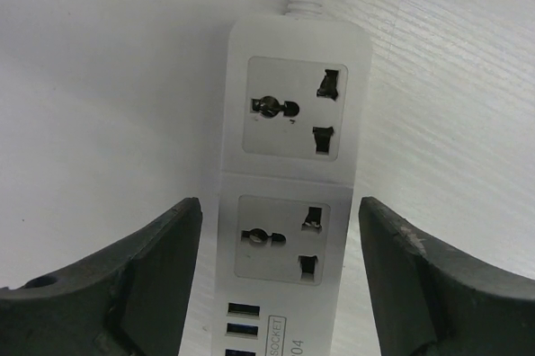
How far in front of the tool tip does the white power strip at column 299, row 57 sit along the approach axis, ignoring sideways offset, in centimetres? 2.4
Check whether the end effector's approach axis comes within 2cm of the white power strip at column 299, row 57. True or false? false
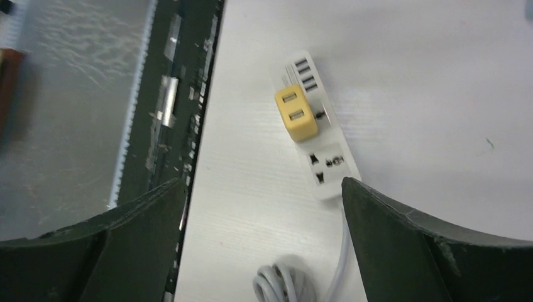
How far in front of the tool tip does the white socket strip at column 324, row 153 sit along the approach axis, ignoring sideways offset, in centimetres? 8.5
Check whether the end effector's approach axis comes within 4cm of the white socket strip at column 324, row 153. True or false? false
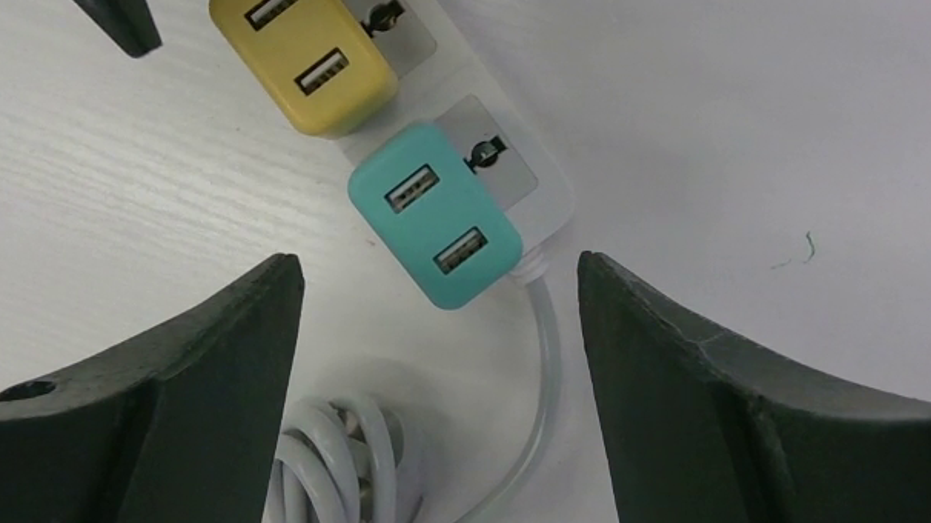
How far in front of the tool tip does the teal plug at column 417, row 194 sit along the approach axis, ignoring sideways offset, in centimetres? 1.2
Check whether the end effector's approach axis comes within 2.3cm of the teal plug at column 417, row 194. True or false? true
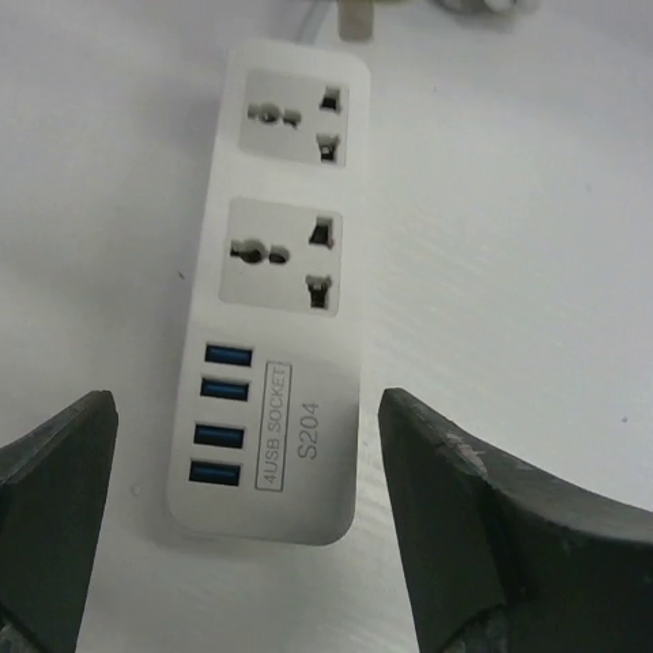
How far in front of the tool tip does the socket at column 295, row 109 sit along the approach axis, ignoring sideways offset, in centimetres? 9.2
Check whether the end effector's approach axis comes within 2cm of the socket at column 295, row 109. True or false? false
